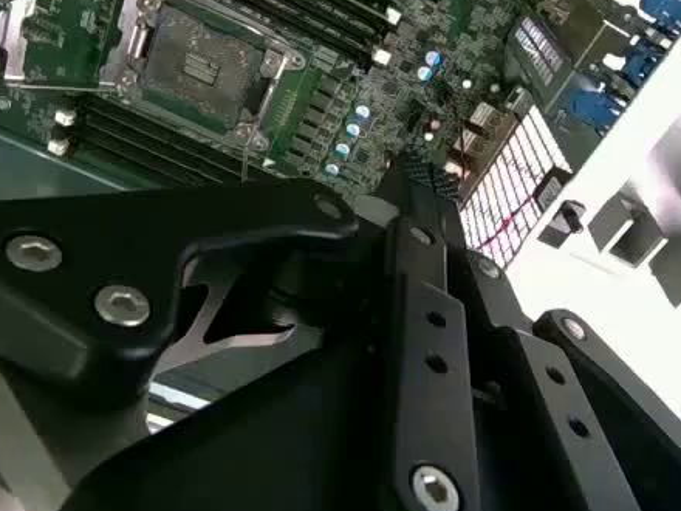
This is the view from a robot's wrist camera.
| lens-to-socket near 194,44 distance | 33.7 cm |
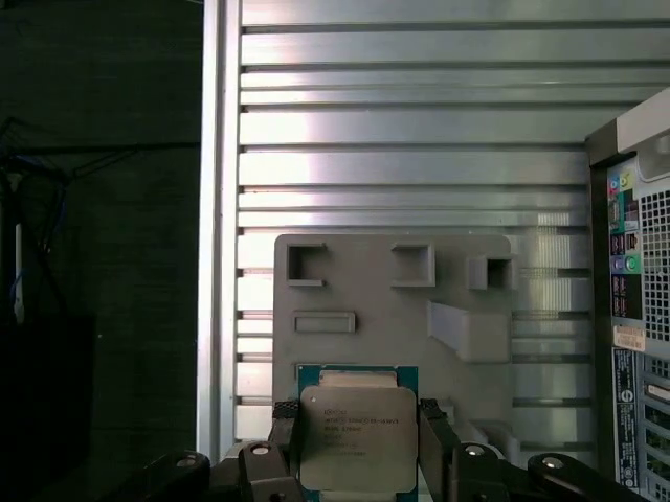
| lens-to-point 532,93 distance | 39.3 cm |
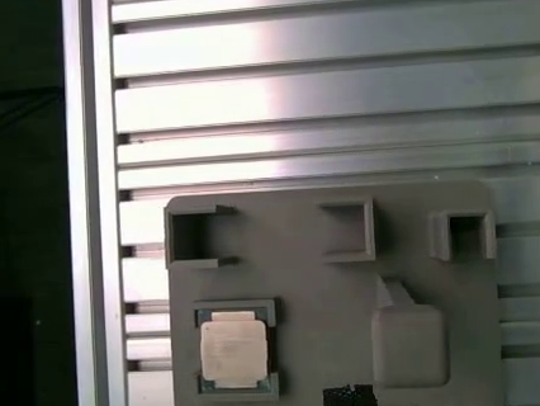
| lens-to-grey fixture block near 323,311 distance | 33.1 cm |
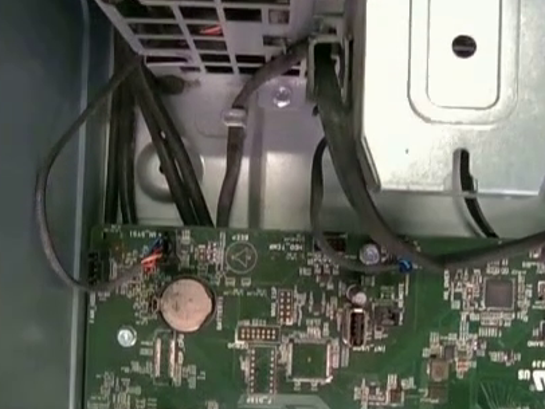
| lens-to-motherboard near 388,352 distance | 20.6 cm |
